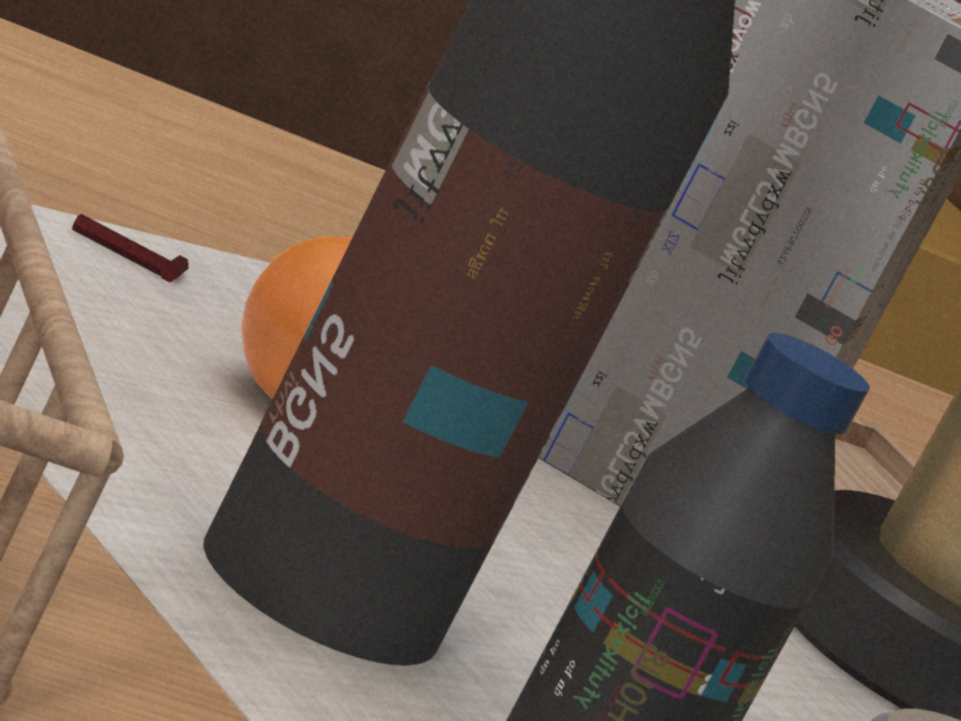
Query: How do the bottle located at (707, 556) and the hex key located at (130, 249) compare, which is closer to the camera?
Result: That would be the bottle.
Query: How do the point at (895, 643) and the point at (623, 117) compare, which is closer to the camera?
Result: That would be the point at (623, 117).
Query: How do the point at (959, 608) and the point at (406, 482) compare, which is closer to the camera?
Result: That would be the point at (406, 482).
